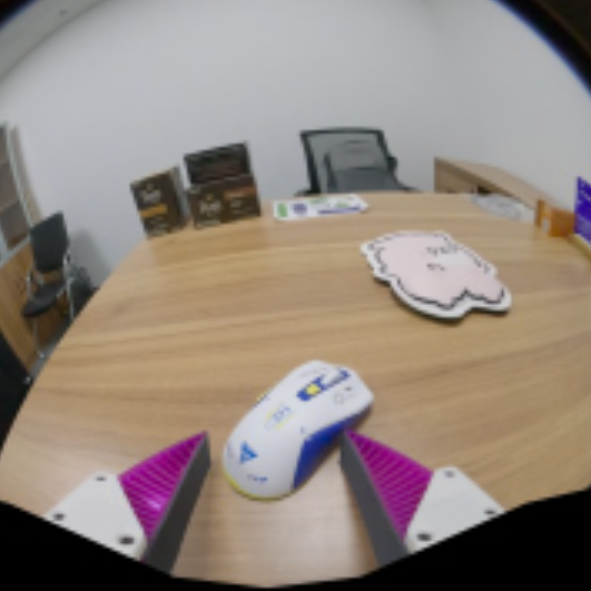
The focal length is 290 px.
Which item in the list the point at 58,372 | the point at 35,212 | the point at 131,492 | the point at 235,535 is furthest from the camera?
the point at 35,212

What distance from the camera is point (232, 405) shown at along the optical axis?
0.23 meters

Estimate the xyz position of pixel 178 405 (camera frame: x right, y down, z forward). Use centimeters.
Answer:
(-10.4, 9.8, 23.5)

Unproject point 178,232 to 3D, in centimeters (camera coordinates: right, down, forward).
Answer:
(-26.8, -15.3, 63.3)

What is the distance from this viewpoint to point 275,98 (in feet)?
4.80

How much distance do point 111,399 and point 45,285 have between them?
7.230 ft

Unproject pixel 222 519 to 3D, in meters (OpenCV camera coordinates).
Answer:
(-0.046, 0.149, 0.148)

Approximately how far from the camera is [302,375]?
0.22 m

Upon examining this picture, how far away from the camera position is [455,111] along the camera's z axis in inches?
56.44

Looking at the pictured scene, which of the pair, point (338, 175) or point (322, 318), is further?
point (338, 175)

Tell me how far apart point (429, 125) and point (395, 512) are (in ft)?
6.82

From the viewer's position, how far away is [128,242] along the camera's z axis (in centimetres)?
191.3

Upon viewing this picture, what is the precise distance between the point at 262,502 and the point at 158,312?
11.34 inches

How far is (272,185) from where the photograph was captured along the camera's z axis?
178.1 centimetres

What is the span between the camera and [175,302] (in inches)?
14.92

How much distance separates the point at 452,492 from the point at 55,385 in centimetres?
40.6

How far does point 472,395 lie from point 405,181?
1.87m

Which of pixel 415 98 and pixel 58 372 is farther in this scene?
pixel 415 98

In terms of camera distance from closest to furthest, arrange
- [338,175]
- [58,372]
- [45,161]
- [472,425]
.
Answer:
[472,425] → [58,372] → [338,175] → [45,161]

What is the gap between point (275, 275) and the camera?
0.40m

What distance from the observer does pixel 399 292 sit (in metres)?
0.32

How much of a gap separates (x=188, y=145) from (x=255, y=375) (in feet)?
5.89

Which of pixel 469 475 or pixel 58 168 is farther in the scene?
pixel 58 168
